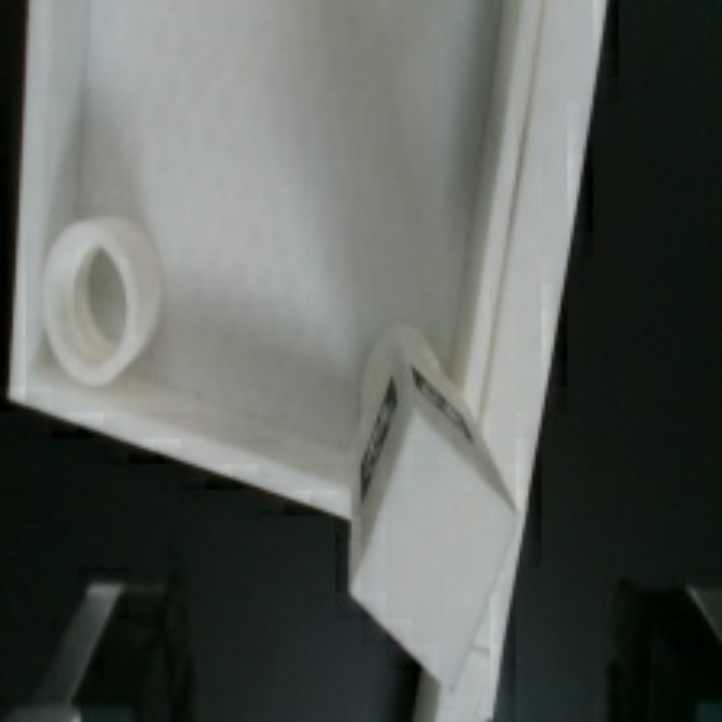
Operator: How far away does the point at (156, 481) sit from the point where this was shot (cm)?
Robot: Approximately 21 centimetres.
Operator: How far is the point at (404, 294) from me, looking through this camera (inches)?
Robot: It's 8 inches away.
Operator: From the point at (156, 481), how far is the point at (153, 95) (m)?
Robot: Close to 0.09 metres.
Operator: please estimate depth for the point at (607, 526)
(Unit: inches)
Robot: 9 inches.
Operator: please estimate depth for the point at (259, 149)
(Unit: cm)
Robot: Roughly 20 centimetres from the viewpoint.
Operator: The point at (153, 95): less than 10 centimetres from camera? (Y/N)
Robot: N
